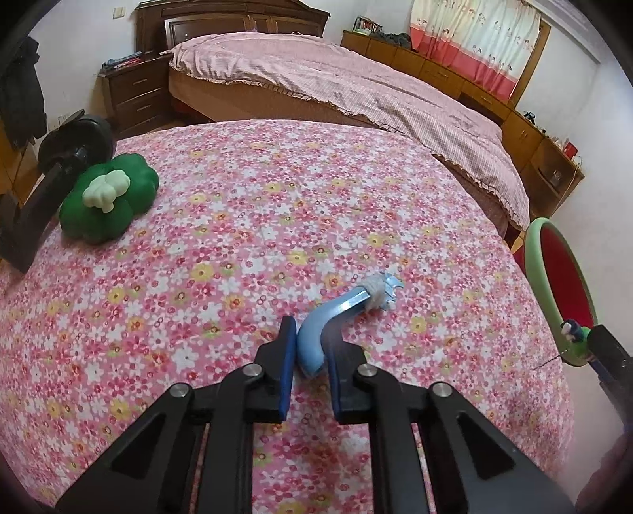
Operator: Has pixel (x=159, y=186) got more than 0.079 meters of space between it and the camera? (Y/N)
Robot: Y
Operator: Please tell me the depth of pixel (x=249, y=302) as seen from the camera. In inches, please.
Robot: about 5.1 inches
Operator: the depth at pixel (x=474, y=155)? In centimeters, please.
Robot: about 55.3 centimeters
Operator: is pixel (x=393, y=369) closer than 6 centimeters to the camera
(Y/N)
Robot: N
